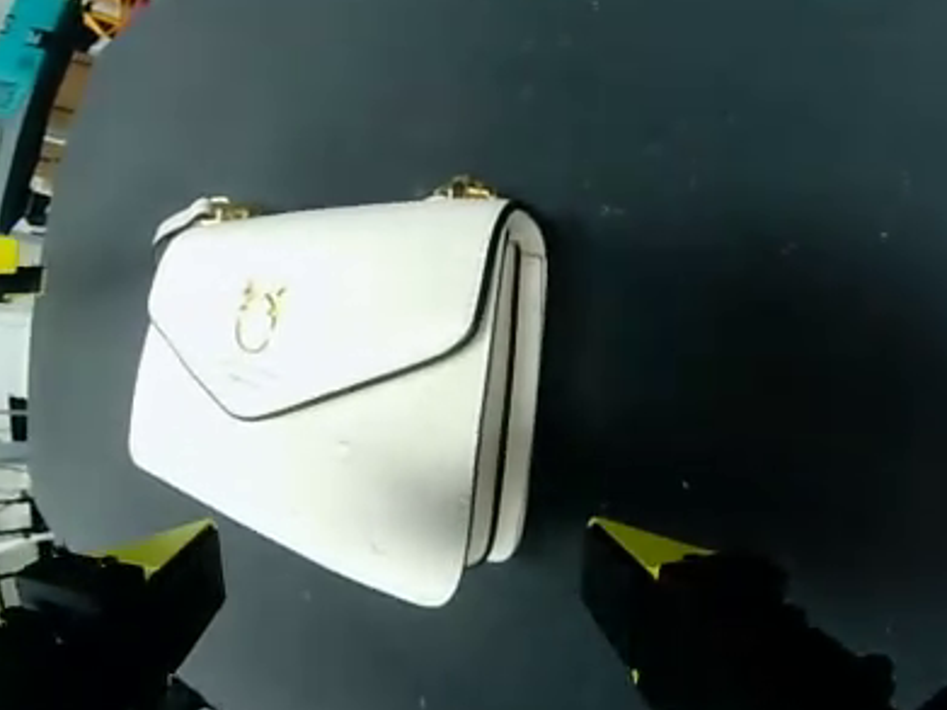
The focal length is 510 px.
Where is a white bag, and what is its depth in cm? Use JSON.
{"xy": [337, 376], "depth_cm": 16.7}
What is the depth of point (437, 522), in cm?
14.9
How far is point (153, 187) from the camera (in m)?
0.397
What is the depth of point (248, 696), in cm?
28.4
